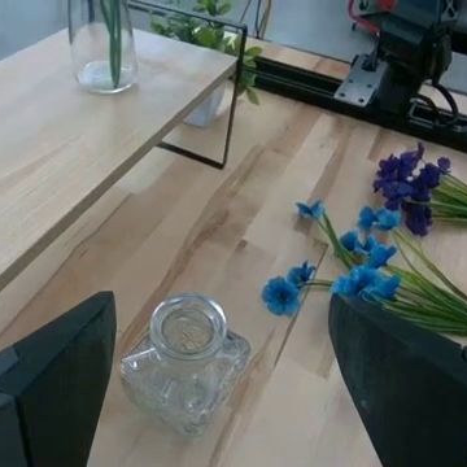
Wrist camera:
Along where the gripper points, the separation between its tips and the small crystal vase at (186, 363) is 0.106 m.
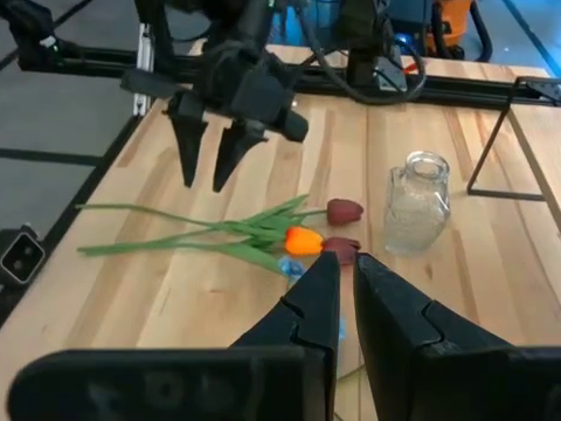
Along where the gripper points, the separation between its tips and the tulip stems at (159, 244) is 0.315 m.
